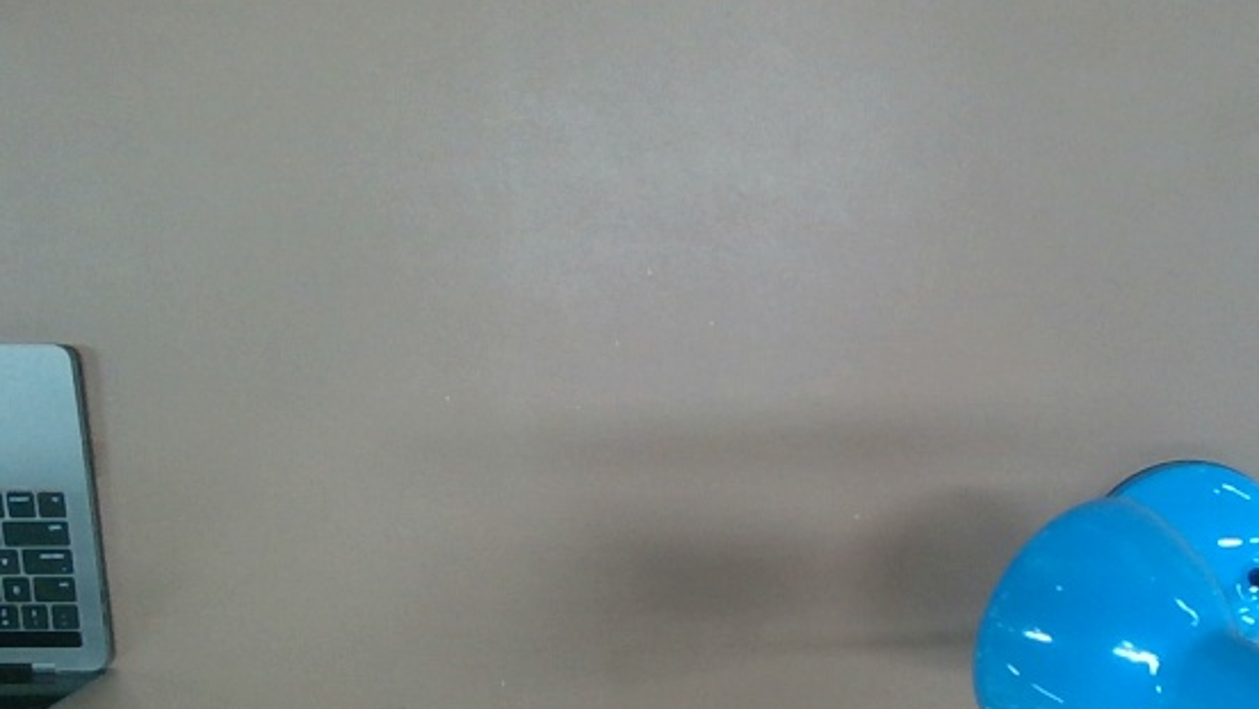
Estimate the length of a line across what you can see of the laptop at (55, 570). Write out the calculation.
Actual size: about 22.1 cm
Opposite edges: (55, 345), (55, 701)
Size in the image = 701 - 345 = 356 px
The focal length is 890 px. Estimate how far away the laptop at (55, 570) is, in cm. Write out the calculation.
Distance = focal length * actual size / size in the image = 890 * 22.1 / 356 = 55.2 cm
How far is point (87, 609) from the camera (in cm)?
56.0
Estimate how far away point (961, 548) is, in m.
0.571
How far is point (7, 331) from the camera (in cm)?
54.1
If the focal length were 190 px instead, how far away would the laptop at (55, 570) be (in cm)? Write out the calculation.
Distance = focal length * actual size / size in the image = 190 * 22.1 / 356 = 11.8 cm
